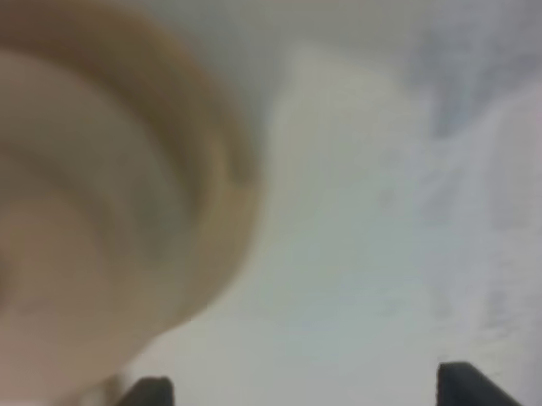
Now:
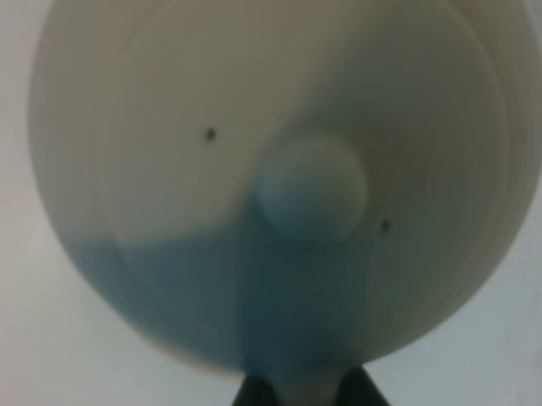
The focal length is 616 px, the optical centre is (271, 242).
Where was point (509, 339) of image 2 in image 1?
[422, 213]
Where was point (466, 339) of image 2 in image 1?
[378, 228]
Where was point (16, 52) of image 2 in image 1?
out of view
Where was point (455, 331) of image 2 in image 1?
[363, 224]
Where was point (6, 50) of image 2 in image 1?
out of view
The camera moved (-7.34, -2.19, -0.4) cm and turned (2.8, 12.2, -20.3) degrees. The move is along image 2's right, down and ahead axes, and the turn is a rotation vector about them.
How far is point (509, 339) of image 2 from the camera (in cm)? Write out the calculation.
Same point in image 1: (422, 213)
Lens distortion: small
With the camera's turn undone = (422, 213) rotated by (-2.8, -12.2, 20.3) degrees = (286, 273)
Disparity in x = 286 - 509 = -223 px
Pixels from centre = 286 - 271 = 15 px
Depth = (focal length * move right - pixels from centre * move ahead) / disparity = (616 * (-7.34) - 15 * (-0.4)) / (-223) = (-4521.44 - (-6)) / (-223) = -4515.44 / (-223) = 20.2 cm
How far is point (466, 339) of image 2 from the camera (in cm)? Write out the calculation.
Same point in image 1: (378, 228)
Lens distortion: small
With the camera's turn undone = (378, 228) rotated by (-2.8, -12.2, 20.3) degrees = (241, 272)
Disparity in x = 241 - 466 = -225 px
Pixels from centre = 241 - 271 = -30 px
Depth = (focal length * move right - pixels from centre * move ahead) / disparity = (616 * (-7.34) - (-30) * (-0.4)) / (-225) = (-4521.44 - 12) / (-225) = -4533.44 / (-225) = 20.1 cm
